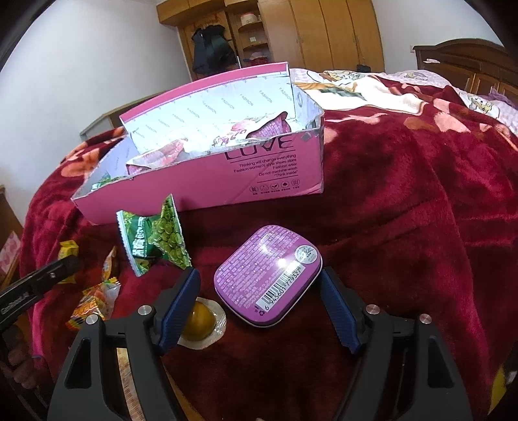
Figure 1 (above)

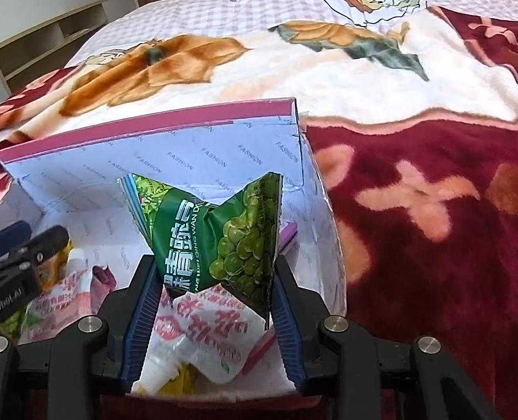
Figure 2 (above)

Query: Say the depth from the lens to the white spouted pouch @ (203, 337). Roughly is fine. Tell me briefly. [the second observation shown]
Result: About 15 cm.
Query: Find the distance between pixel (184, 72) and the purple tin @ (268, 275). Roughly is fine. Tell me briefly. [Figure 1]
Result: The distance is about 362 cm.
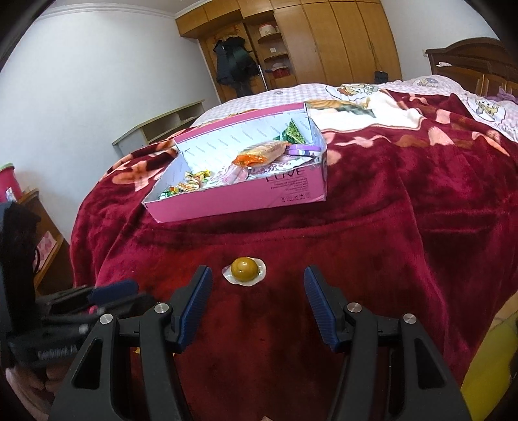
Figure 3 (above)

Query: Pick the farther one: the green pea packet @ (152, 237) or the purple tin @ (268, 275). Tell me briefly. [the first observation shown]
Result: The green pea packet, it's more distant.
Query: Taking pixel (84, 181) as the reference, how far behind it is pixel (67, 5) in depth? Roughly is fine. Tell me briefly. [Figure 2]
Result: Pixel (67, 5) is farther by 145 cm.
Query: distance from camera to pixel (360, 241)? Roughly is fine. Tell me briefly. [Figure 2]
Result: 21 cm.
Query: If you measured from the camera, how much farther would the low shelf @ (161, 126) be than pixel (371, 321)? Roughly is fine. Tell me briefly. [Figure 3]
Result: Depth difference is 146 cm.
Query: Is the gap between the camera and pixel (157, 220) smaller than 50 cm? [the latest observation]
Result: yes
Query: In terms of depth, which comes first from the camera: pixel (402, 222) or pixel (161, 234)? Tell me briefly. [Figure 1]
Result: pixel (402, 222)
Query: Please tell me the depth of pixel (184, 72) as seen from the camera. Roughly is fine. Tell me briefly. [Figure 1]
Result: Roughly 247 cm.
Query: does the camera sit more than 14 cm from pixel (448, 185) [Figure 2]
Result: yes
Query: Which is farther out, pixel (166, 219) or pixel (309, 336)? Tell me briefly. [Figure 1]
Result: My answer is pixel (166, 219).
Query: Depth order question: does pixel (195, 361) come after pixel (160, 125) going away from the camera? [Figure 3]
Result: no
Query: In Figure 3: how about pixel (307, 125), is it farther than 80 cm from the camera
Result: no
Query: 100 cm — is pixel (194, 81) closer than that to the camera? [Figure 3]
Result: no
